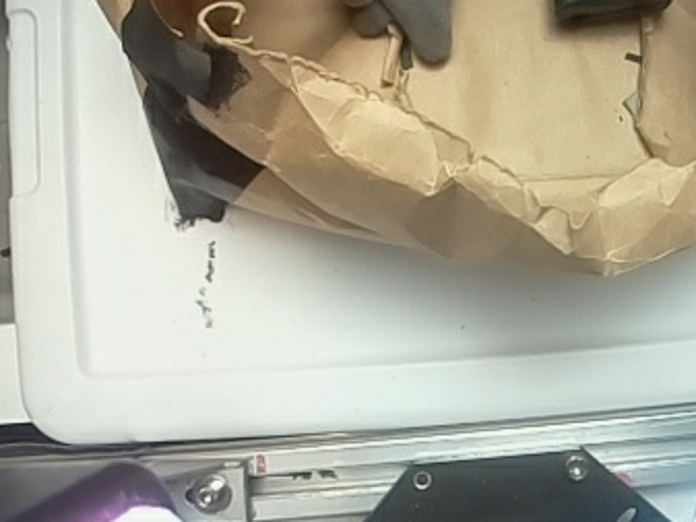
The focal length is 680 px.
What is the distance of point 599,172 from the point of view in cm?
27.3

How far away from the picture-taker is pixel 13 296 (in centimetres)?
31.1

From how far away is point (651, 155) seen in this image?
0.890 ft

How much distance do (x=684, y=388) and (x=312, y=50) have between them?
0.686ft

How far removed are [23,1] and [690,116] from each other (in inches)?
11.66

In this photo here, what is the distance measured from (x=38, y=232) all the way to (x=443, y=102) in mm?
183

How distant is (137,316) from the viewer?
29.7cm

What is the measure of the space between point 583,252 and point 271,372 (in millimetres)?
157

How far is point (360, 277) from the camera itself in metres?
0.285

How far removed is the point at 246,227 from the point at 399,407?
9.8 cm

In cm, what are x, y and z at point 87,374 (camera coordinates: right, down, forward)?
(-11.1, 4.8, 29.9)

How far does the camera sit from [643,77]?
273 mm

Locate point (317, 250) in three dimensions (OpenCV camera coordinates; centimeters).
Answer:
(-1.3, -0.4, 28.8)

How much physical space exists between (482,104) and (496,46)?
2.6 cm

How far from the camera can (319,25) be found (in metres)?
0.290

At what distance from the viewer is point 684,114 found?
270 millimetres

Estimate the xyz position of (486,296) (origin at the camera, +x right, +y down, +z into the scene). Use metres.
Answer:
(0.056, 0.014, 0.278)

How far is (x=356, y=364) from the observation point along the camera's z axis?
0.930 feet
